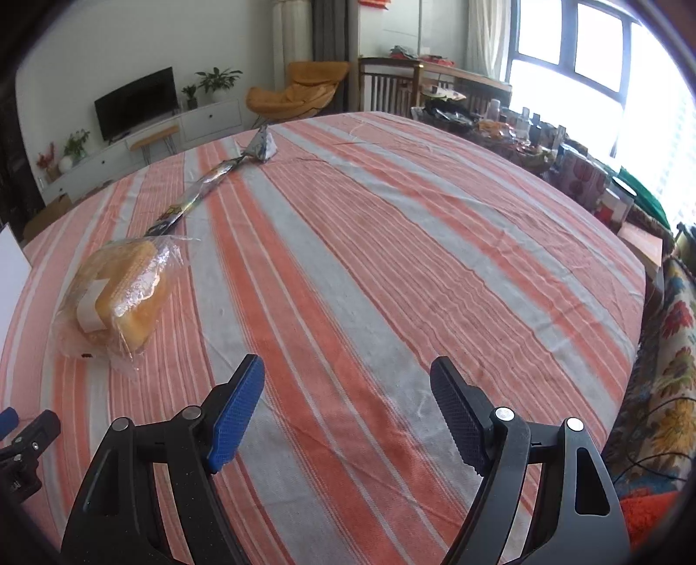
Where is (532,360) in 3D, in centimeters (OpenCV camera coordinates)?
(12.0, 4.6, 13.5)

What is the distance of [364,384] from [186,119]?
279.3 centimetres

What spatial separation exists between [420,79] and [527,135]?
1.245 m

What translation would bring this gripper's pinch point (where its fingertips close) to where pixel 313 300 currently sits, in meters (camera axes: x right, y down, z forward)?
(-0.021, -0.028, 0.042)

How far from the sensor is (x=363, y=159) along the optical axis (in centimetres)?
33.8

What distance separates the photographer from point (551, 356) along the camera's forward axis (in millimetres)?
135

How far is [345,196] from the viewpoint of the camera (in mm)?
263

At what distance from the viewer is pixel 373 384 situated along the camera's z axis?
0.132 meters

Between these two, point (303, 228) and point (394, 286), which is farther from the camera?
point (303, 228)

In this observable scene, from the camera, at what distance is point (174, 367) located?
0.134 m

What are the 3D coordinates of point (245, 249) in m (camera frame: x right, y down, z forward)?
(-0.081, -0.031, 0.207)

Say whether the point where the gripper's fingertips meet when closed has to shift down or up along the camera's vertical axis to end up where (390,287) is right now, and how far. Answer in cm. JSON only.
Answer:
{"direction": "up", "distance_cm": 3.7}

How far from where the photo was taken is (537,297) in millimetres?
170

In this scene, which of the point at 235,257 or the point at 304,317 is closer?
the point at 304,317

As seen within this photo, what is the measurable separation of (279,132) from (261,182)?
24.5cm

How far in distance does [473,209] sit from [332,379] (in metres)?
0.226

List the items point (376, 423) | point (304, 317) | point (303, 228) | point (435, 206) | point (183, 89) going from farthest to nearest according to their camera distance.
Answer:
point (183, 89) → point (435, 206) → point (303, 228) → point (304, 317) → point (376, 423)

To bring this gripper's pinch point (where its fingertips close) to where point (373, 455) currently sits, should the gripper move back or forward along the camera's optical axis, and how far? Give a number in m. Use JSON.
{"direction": "back", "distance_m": 0.022}

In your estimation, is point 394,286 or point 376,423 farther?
point 394,286

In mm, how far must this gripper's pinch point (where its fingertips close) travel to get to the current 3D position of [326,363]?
16

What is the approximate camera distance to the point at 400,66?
1412 millimetres

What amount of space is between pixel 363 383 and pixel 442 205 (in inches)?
7.97

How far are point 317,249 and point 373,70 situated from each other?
2374mm

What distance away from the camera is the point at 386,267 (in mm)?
191

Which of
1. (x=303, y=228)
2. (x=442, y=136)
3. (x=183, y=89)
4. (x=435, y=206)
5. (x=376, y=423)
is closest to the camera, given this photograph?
(x=376, y=423)

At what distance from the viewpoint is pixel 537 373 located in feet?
0.422

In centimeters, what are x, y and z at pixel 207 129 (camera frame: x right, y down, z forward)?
(-132.1, -152.2, 202.0)
